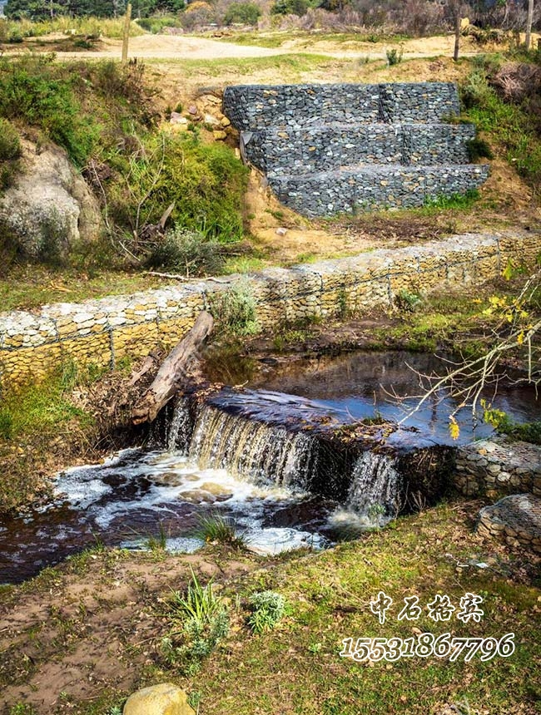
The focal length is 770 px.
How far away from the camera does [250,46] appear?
3069cm

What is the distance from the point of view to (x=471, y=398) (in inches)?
522

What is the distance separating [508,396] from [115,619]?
8368 mm

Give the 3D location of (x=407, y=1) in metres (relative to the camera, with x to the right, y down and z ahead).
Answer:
(6.76, -17.61, 38.03)

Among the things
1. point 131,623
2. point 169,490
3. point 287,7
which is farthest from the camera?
point 287,7

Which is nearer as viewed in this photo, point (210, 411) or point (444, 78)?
point (210, 411)

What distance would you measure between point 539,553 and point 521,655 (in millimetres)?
1774

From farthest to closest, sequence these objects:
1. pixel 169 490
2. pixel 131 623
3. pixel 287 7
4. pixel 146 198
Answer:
pixel 287 7 → pixel 146 198 → pixel 169 490 → pixel 131 623

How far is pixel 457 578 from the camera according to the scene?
7.71 metres

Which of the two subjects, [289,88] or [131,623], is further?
[289,88]

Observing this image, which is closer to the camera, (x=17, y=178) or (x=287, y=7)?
(x=17, y=178)

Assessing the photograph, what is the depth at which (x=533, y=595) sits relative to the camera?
7320 mm

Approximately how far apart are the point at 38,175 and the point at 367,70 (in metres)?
14.7

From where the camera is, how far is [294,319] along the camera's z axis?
16.9 metres

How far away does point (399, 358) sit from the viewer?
1545 cm

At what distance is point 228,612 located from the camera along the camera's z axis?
720cm

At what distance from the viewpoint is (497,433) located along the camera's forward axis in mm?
10312

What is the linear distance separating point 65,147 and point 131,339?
6.80 m

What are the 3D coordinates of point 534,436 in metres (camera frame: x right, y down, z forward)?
(3.43, 1.02, 10.00)

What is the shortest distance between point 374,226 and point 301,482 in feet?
39.5

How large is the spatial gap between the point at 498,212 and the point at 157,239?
1092 centimetres

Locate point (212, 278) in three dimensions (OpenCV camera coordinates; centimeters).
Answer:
(-123, -168, 1641)

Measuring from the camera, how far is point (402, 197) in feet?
76.8
